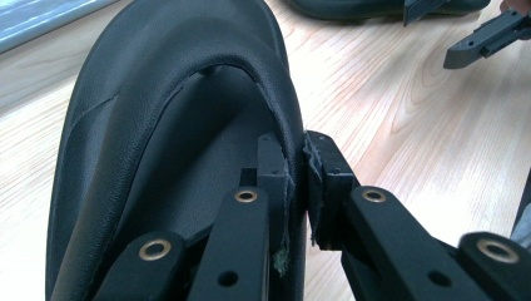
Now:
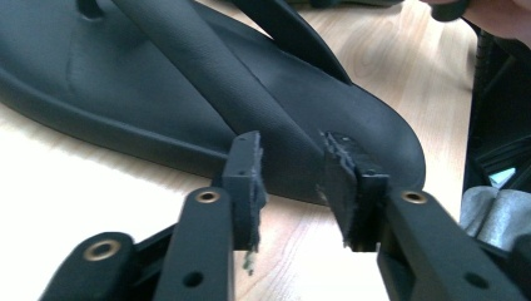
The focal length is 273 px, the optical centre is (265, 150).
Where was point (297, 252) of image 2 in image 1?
hidden
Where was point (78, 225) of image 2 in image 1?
hidden
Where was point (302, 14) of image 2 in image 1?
[376, 28]
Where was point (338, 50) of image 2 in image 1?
[409, 60]
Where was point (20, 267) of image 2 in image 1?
hidden
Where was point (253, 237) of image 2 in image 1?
on the gripper
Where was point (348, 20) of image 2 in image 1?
[421, 30]
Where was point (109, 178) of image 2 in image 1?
hidden
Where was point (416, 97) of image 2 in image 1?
[483, 106]
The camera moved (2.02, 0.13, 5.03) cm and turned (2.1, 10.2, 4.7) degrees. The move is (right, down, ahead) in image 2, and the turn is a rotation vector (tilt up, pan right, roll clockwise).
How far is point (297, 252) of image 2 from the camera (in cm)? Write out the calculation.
Match in image 1: hidden, so can't triangulate
Depth ≈ 15.2 cm
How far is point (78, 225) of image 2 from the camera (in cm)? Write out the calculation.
Match in image 1: hidden, so can't triangulate
Depth ≈ 12.0 cm
